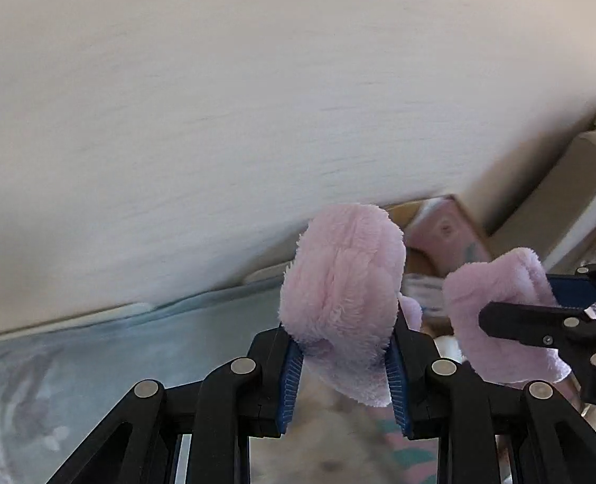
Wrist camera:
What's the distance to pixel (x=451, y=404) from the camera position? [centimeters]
Estimated at 6.1cm.
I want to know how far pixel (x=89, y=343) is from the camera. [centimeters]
30.7cm.
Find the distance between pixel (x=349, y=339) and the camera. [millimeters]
It's roughly 96mm from the lens.
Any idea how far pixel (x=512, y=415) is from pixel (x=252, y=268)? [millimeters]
They're about 301mm apart.
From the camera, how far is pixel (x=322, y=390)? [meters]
Maybe 0.334m.
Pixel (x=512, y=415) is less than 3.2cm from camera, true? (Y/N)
N
